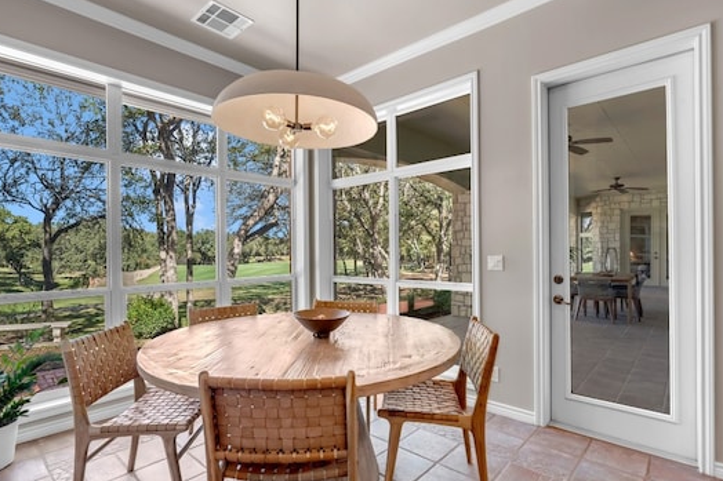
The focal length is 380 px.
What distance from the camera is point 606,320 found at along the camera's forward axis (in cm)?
254

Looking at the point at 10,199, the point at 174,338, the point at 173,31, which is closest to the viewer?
the point at 174,338

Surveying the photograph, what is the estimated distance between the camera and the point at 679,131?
2.26m

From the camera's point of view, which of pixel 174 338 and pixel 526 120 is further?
pixel 526 120

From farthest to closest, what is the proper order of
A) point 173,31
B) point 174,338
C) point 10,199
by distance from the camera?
1. point 173,31
2. point 10,199
3. point 174,338

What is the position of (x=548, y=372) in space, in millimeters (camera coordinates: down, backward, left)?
(914, -2657, -1285)

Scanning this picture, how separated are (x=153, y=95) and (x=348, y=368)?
287 cm

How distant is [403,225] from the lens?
3606mm

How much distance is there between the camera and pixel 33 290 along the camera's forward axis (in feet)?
8.34

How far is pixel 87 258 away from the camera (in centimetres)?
276

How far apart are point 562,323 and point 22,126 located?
152 inches

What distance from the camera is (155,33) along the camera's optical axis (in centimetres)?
300

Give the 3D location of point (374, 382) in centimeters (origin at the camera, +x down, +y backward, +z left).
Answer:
(50, -134, -4)

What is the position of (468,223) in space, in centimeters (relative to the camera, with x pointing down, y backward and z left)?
(-13, -312, -86)

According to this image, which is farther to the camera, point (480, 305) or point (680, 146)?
point (480, 305)

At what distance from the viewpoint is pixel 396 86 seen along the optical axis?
3.47 m

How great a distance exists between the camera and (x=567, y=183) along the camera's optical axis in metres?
2.65

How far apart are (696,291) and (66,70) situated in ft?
13.8

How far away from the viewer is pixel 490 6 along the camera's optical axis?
109 inches

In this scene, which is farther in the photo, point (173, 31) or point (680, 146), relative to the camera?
point (173, 31)

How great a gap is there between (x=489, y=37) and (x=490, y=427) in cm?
278

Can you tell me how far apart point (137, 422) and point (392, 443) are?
113cm

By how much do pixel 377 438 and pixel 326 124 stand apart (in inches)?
77.0
